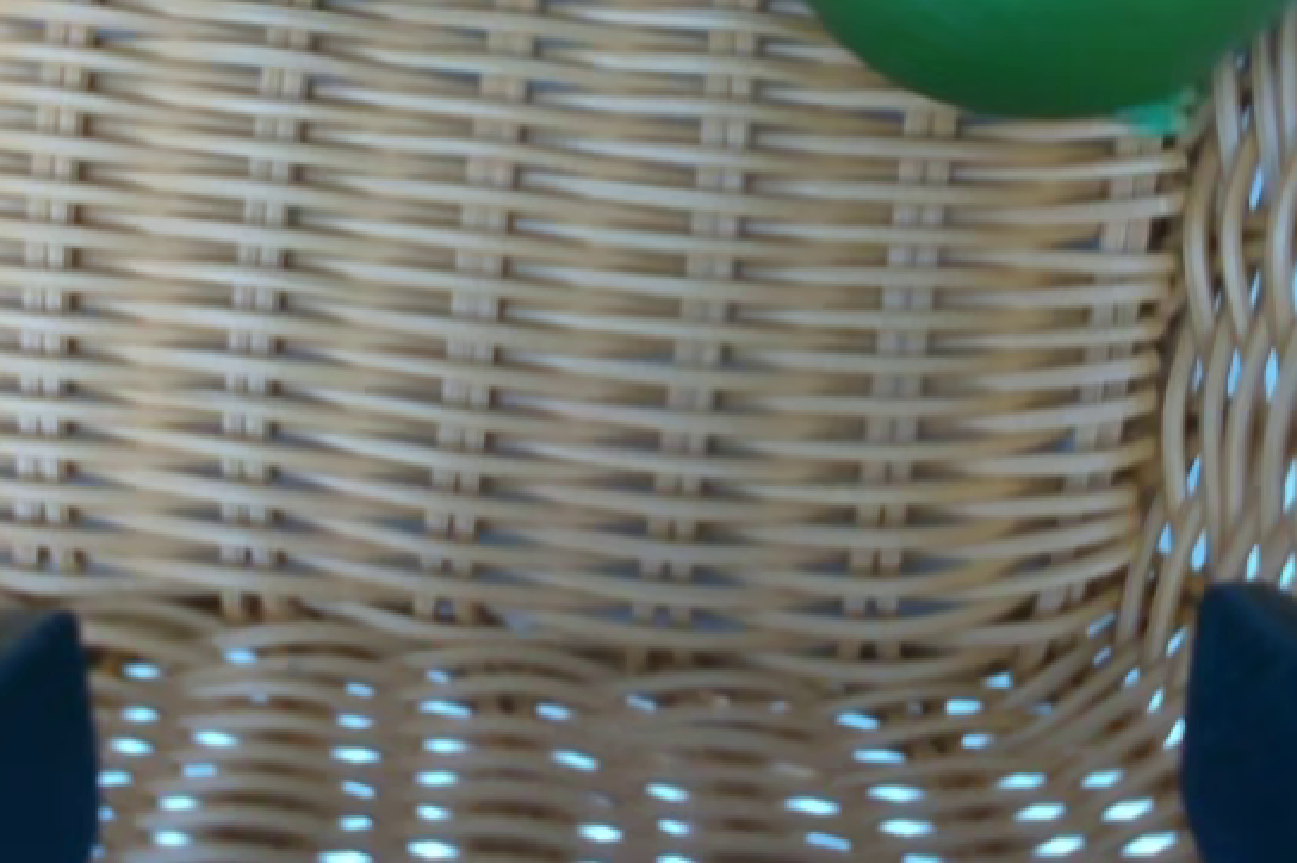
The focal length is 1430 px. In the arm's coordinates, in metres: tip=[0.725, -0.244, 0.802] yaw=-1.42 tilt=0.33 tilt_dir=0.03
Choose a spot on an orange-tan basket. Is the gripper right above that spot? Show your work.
Orange-tan basket: pixel (549, 416)
Spot straight below the gripper: (609, 509)
Offset right in the image ≈ -0.007 m
Offset up in the image ≈ 0.012 m
Image right, in the arm's axes = (cos(yaw), sin(yaw)) = (cos(-1.42), sin(-1.42)) = (0.150, -0.989)
Image up, in the arm's axes = (-sin(yaw), cos(yaw)) = (0.989, 0.150)
Move = offset right × image right + offset up × image up = -0.007 × (0.150, -0.989) + 0.012 × (0.989, 0.150) = (0.011, 0.009) m
Target = tip + move = (0.725, -0.244) + (0.011, 0.009) = (0.736, -0.235) m
Distance to move = √(0.011² + 0.009²) = 0.014 m
Lined up (within 0.02 m)? 0.014 < 0.02, so yes
